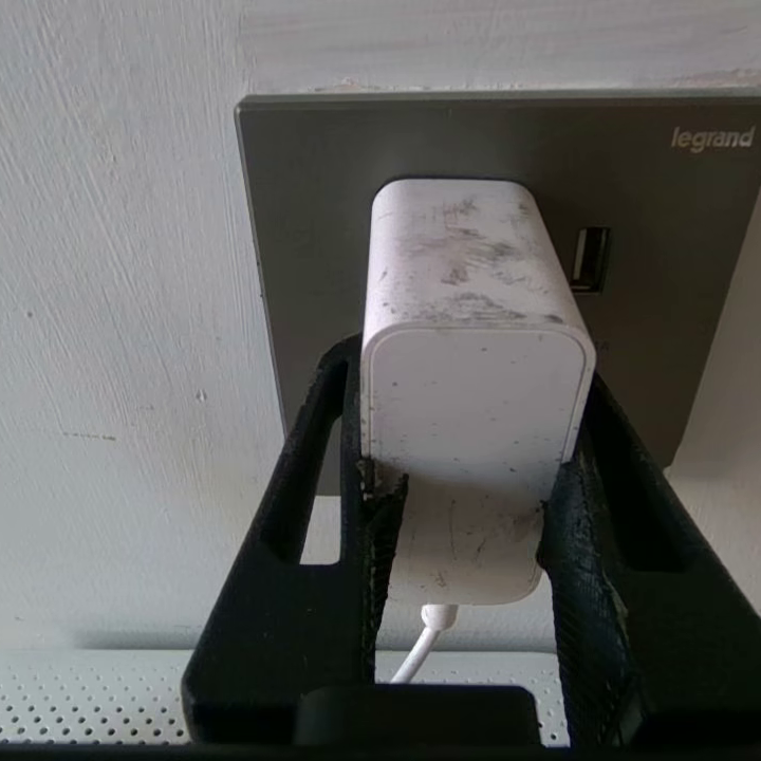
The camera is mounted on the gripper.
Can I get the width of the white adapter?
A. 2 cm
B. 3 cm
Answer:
B. 3 cm
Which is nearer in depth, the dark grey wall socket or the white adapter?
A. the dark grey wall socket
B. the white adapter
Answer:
B. the white adapter
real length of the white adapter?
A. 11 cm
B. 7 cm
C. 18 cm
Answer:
B. 7 cm
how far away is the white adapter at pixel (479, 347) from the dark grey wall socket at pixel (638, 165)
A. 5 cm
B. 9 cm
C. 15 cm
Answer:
A. 5 cm
